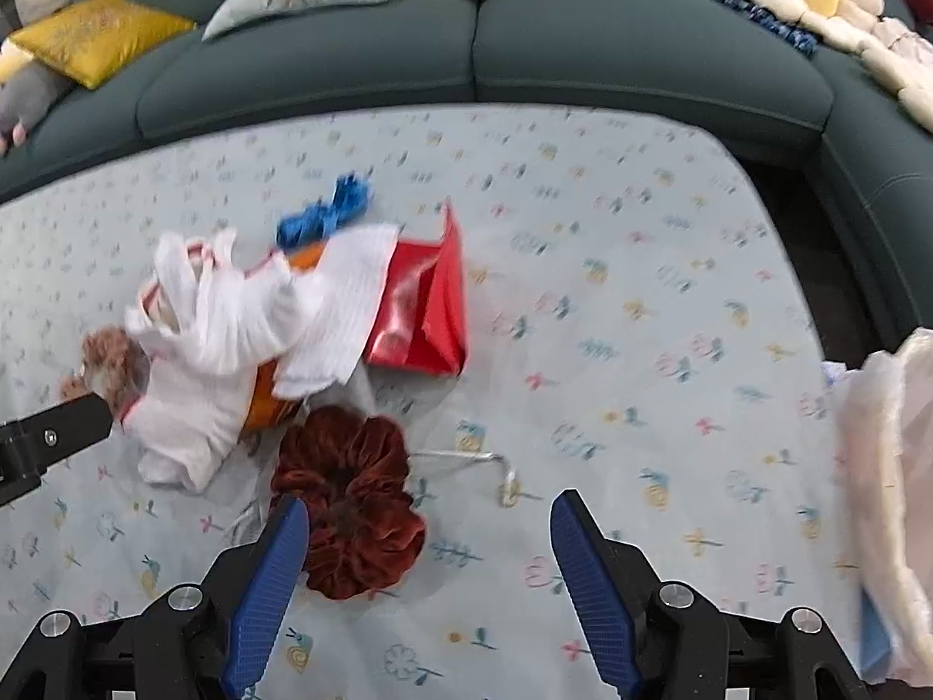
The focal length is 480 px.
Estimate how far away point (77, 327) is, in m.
0.324
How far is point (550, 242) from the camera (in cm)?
29.9
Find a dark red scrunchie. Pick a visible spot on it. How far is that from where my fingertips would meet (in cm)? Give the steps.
Where the fingertips would meet: pixel (433, 517), depth ≈ 12.9 cm
Dark red scrunchie: pixel (342, 463), depth ≈ 20.8 cm
Ahead = object depth - fingertip depth = 20.8 - 12.9 = 7.9 cm
Right of the fingertips ≈ -3.9 cm
Down from the fingertips ≈ -0.2 cm
Total distance = sqrt(ahead^2 + right^2 + down^2) = sqrt(7.9^2 + (-3.9)^2 + (-0.2)^2) = 8.8 cm
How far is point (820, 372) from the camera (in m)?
0.228
